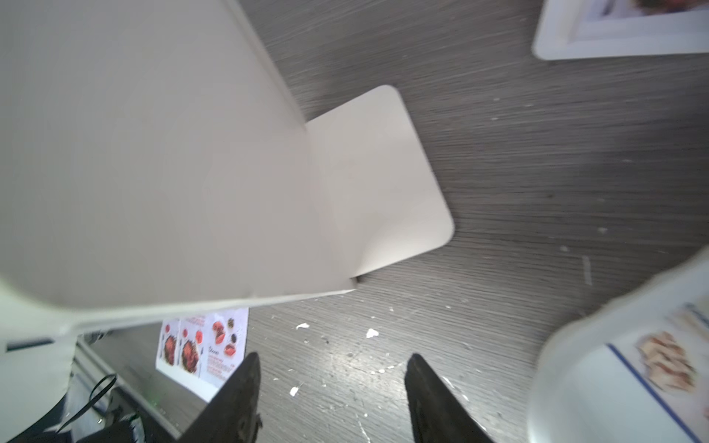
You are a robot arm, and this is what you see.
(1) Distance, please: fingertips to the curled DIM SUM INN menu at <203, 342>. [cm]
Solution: 30.3 cm.
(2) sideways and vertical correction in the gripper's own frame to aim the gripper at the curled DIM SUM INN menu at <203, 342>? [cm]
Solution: 18.0 cm left / 18.4 cm down.
